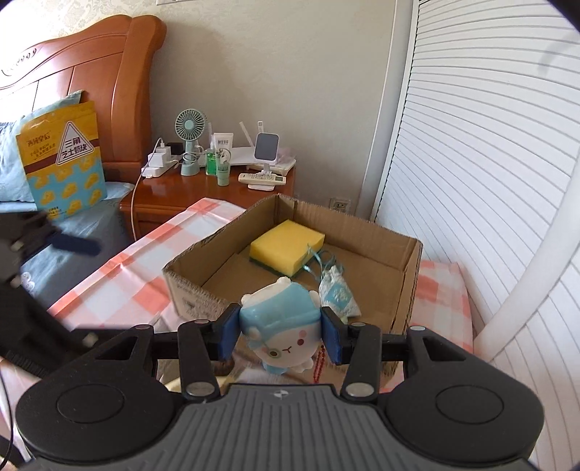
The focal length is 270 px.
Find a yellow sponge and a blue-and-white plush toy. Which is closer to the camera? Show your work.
Yellow sponge: pixel (282, 249), depth ≈ 35.8 cm
Blue-and-white plush toy: pixel (281, 316), depth ≈ 11.9 cm
Comparison: 11.9 < 35.8
Answer: blue-and-white plush toy
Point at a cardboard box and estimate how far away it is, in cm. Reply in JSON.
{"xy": [212, 275], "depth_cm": 35.5}
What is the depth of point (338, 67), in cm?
74.8
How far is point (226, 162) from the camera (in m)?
0.706
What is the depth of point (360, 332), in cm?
9.7
